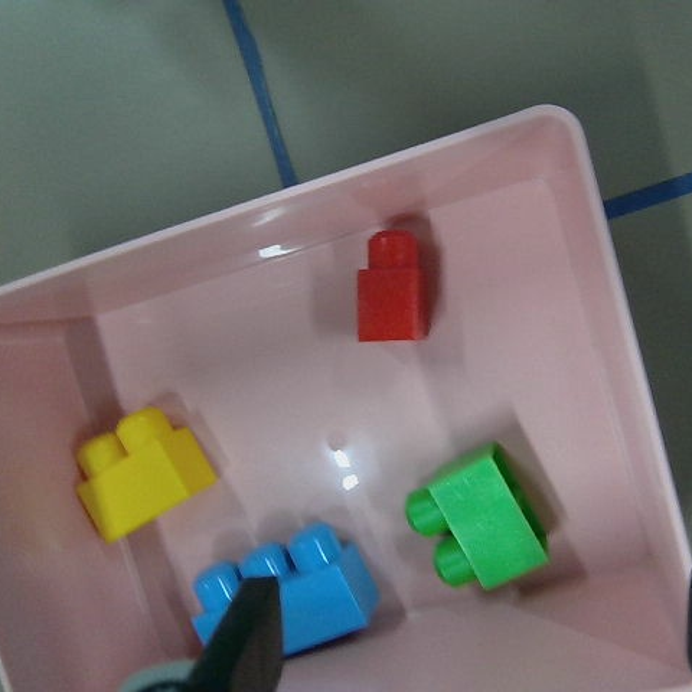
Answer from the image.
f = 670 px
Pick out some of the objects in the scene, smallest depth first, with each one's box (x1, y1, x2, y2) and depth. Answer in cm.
red toy block: [358, 229, 428, 342], 34.1 cm
green toy block: [405, 443, 549, 590], 34.3 cm
blue toy block: [192, 523, 379, 656], 36.0 cm
yellow toy block: [76, 407, 216, 542], 37.2 cm

